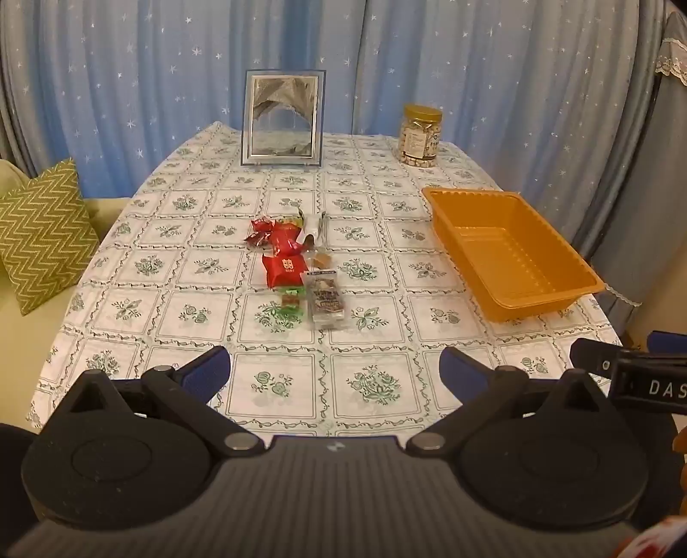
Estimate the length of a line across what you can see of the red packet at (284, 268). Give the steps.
Real span ≈ 3.8 cm
Endpoints: (284, 256), (285, 286)
Apparent span = √((285 - 284)² + (286 - 256)²) = 30 px
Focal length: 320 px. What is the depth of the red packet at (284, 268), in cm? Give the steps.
Depth = focal length × real span / apparent span = 320 × 3.8 / 30 = 40.5 cm
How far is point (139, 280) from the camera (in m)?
0.39
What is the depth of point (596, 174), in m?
0.99
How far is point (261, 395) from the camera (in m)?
0.29
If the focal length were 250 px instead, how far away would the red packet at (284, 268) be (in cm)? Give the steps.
Depth = focal length × real span / apparent span = 250 × 3.8 / 30 = 31.7 cm
